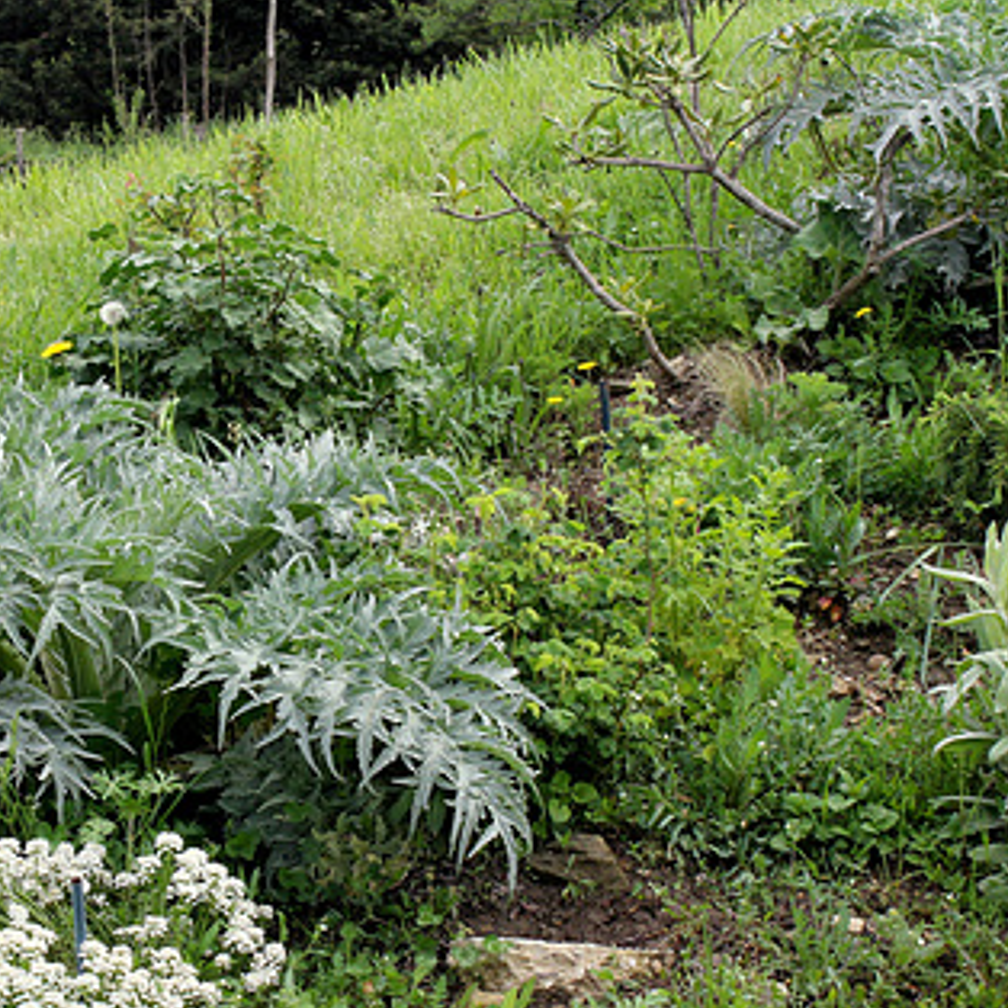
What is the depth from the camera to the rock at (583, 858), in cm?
303.1
